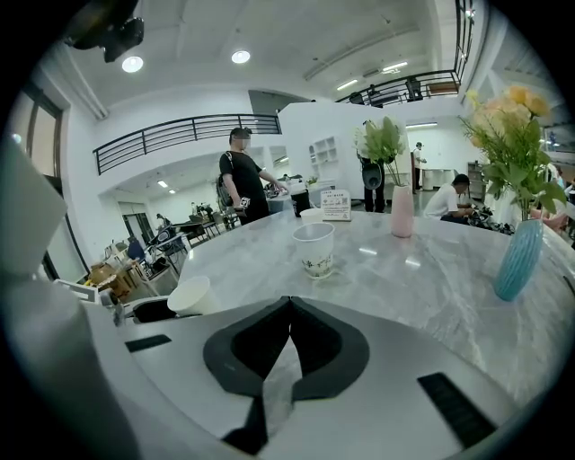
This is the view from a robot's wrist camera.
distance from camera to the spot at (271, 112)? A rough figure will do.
4.1 m.
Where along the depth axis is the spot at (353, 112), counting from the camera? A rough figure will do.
2.5 m.
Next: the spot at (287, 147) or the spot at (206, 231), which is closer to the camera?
The spot at (206, 231).
